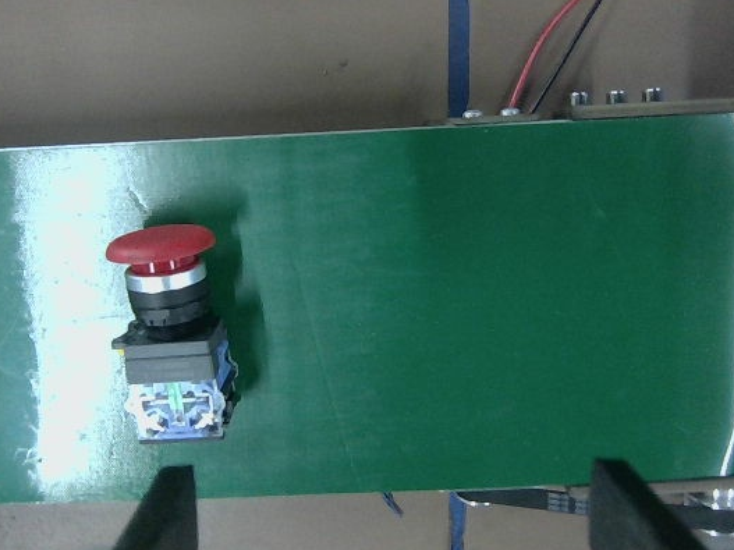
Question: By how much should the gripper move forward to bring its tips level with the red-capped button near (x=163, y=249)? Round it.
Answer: 0.08 metres ahead.

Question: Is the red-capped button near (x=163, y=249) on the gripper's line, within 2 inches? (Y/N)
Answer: N

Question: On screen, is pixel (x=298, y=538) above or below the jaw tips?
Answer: Pixel (x=298, y=538) appears below the jaw tips in the photo.

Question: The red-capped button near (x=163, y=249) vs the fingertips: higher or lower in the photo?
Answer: In the photo, the red-capped button near (x=163, y=249) appears higher than the fingertips.

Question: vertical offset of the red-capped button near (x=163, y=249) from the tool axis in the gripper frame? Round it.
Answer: Go 0.05 metres up.

